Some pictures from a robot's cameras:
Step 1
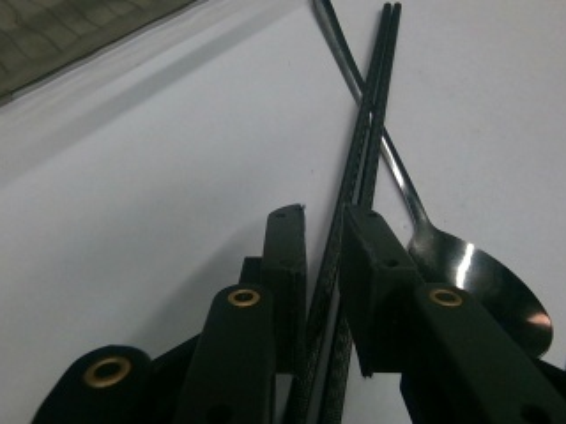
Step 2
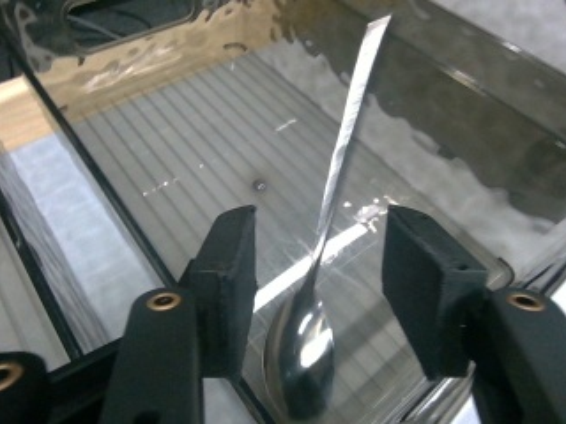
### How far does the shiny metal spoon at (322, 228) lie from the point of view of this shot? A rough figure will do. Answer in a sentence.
The camera is 208 millimeters from the shiny metal spoon at (322, 228).

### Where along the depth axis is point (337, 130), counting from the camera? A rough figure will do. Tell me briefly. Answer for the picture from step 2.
Close to 249 millimeters.

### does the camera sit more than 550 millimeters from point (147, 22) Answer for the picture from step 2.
nope

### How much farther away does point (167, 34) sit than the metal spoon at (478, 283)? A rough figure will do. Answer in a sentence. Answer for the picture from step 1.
Point (167, 34) sits 61 millimeters further back.

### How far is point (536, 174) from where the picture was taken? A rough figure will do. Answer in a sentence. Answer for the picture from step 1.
That's 157 millimeters.

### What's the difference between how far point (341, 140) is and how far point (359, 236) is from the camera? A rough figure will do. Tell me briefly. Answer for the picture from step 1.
About 67 millimeters further away.

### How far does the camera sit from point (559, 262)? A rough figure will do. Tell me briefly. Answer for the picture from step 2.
Depth: 125 millimeters.

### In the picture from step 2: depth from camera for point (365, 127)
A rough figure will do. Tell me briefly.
Depth: 240 millimeters.

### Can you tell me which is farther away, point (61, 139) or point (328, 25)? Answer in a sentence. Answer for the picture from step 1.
My answer is point (328, 25).

